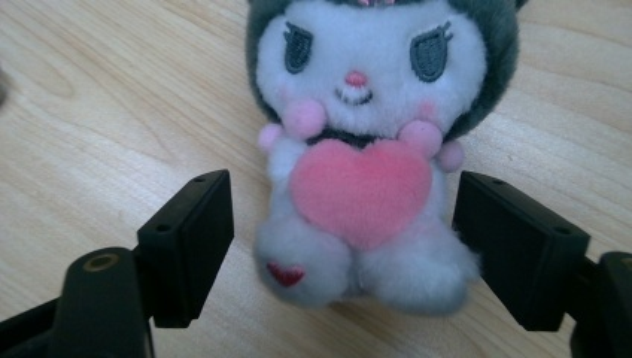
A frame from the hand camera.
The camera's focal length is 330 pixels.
Q1. Please give distance of pixel (23, 254) from pixel (49, 78).
A) 1.3 inches
B) 2.7 inches
A1. B)

Q2. Please give distance of pixel (562, 126) from pixel (279, 306).
A) 21.1 inches
B) 4.8 inches
C) 44.2 inches
D) 10.1 inches
A2. B)

Q3. Please give distance of pixel (72, 208) from pixel (20, 55).
A) 1.2 inches
B) 0.5 inches
C) 0.2 inches
D) 2.5 inches
A3. D)

Q4. For this image, determine the depth of pixel (23, 254).
A) 2.1 inches
B) 7.5 inches
C) 3.2 inches
D) 4.9 inches
A4. D)

Q5. Can you tell if pixel (49, 78) is more than 6.8 inches away from the camera?
A) Yes
B) No
A5. B)

Q6. distance from camera to pixel (72, 208)?
A) 7.8 inches
B) 3.0 inches
C) 4.9 inches
A6. C)

